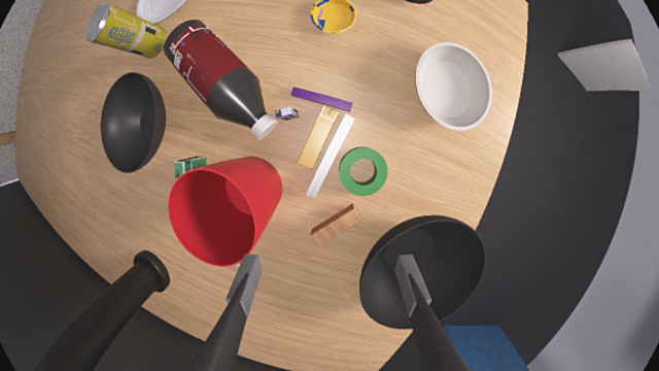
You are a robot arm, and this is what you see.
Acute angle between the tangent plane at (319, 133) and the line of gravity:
90°
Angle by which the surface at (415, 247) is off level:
0°
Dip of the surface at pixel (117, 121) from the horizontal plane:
55°
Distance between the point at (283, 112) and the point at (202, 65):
10.8 cm
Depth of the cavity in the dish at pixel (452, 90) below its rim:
2.7 cm
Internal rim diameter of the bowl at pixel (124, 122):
13.6 cm
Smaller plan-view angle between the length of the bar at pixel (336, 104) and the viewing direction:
78°
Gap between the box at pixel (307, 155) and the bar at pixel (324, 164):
0.5 cm
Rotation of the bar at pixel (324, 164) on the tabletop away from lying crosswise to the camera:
63°
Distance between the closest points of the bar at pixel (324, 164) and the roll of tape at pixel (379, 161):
0.9 cm
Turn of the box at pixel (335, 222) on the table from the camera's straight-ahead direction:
51°
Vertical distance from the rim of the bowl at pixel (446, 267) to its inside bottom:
7.7 cm
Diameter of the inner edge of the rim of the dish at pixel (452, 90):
10.1 cm
